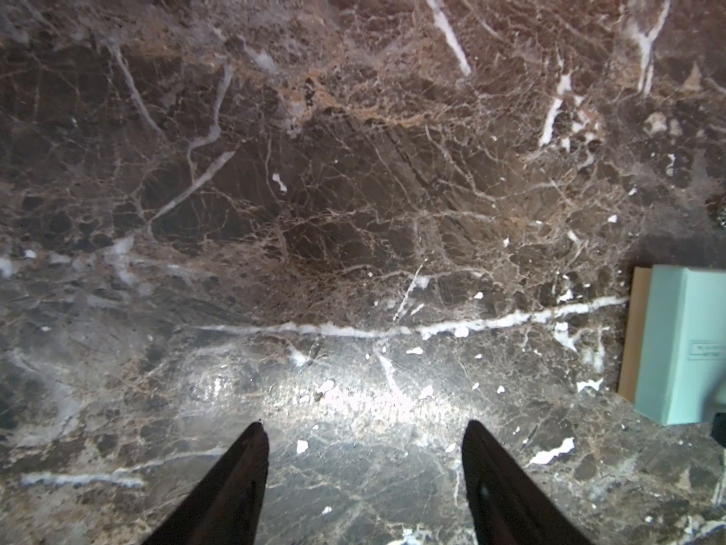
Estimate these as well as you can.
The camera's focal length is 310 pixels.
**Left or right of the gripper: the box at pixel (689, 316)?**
Right.

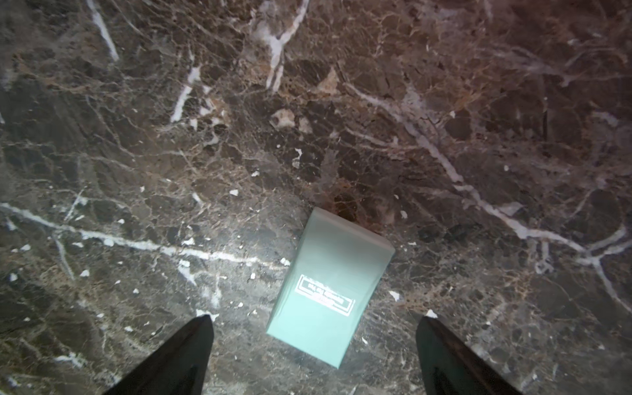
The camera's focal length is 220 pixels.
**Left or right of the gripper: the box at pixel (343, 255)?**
Right.

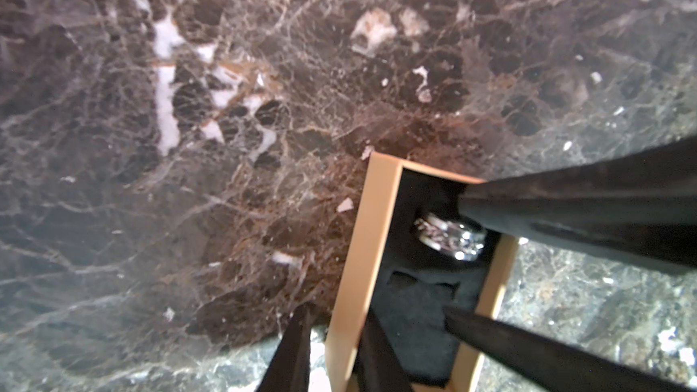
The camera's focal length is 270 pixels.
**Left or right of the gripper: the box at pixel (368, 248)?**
Right.

